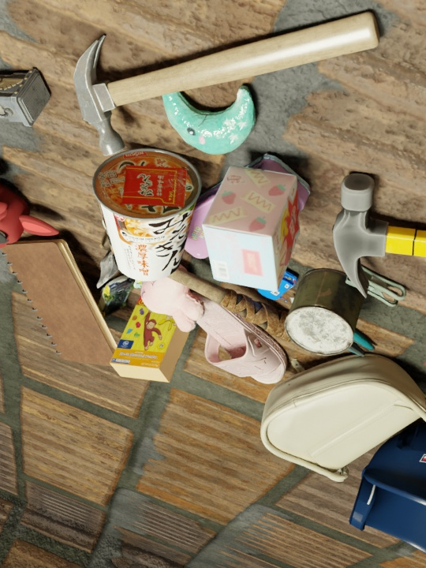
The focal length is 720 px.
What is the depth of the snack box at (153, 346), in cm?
112.4
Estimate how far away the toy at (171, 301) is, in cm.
105.5
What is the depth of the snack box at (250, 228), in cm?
79.1
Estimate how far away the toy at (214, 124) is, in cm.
77.4
